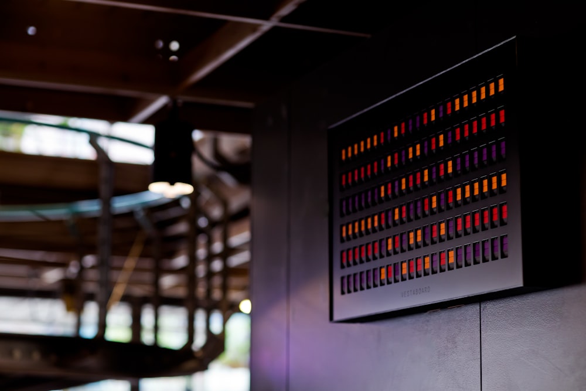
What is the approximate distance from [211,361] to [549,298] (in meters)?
5.48

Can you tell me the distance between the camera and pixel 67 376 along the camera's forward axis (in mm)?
6254

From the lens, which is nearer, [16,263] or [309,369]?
[309,369]

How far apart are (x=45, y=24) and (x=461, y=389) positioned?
2.74 metres

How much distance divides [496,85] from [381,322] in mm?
987

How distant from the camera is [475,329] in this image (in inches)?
97.7

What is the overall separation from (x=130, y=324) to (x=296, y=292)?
10625 mm

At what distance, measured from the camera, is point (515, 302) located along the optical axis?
7.61ft

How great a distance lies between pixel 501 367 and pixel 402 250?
0.47 metres

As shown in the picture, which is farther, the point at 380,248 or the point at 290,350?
the point at 290,350

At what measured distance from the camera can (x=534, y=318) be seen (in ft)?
7.38

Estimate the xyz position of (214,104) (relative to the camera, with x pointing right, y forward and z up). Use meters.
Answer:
(-0.43, 5.07, 0.50)

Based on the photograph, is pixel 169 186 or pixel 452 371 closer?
pixel 452 371

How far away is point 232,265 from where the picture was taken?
47.0 ft

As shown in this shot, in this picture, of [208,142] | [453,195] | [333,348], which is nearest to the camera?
[453,195]

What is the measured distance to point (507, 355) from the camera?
2322 mm

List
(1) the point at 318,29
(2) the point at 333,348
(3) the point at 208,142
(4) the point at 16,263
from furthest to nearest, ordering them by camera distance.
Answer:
(4) the point at 16,263, (3) the point at 208,142, (1) the point at 318,29, (2) the point at 333,348

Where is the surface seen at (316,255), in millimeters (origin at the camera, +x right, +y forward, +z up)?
(85, 3398, -223)

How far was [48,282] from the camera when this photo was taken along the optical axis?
586 inches

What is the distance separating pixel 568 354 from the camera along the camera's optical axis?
6.93 feet

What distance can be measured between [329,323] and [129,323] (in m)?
13.1

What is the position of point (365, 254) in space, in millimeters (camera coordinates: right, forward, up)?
(225, 2865, -184)

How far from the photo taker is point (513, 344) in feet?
7.57
